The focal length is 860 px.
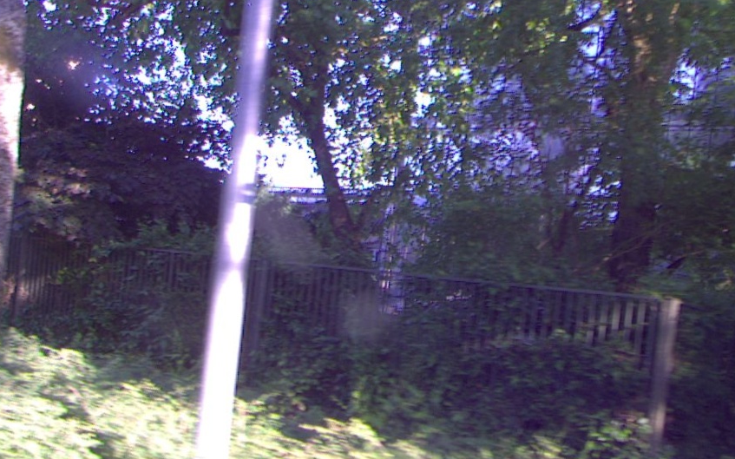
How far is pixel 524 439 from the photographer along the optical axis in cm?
808

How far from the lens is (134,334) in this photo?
12026 mm

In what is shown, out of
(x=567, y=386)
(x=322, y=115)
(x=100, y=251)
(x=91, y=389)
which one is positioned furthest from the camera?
(x=322, y=115)

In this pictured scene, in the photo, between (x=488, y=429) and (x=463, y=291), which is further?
(x=463, y=291)

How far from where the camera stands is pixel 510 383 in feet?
28.1

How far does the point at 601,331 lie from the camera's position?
25.8 feet

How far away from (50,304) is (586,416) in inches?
368

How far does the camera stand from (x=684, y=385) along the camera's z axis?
7448mm

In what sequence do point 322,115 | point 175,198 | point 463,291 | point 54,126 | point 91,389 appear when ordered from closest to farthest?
point 91,389
point 463,291
point 175,198
point 322,115
point 54,126

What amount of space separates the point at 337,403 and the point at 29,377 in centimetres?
403

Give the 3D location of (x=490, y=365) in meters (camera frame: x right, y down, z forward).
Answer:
(1.25, 1.32, 8.47)

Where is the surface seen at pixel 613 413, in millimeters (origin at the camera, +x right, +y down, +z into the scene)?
(2332, 1665, 7795)

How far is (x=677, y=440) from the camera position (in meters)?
7.47

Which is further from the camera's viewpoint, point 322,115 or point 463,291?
point 322,115

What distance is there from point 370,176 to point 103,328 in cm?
659

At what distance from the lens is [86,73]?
16261mm

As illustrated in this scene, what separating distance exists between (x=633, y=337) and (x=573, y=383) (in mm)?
856

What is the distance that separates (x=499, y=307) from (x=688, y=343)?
2.31 metres

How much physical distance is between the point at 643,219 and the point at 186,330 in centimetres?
753

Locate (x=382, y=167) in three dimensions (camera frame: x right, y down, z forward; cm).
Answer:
(28, -98, 1460)

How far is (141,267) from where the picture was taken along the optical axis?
12.1 meters

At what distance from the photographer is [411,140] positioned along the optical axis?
14909 millimetres
